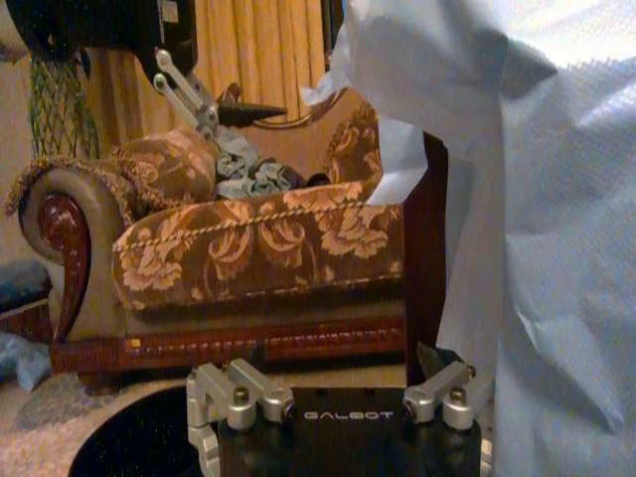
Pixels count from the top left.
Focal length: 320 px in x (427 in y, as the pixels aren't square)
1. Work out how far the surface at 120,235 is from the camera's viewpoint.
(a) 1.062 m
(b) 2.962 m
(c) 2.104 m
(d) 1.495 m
a
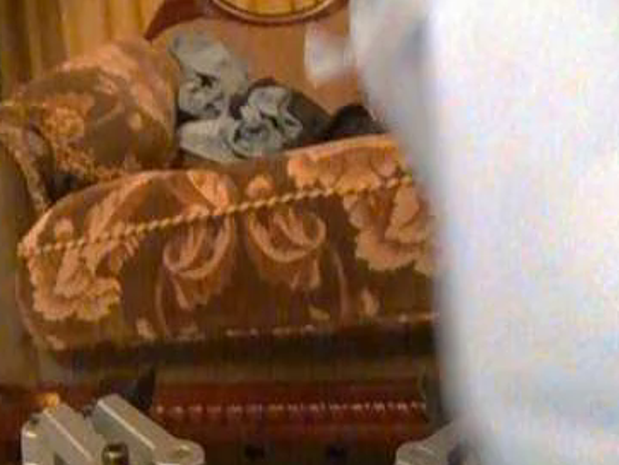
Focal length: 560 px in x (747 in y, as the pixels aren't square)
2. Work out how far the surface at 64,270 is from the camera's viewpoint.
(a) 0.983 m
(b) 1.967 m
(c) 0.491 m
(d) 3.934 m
a
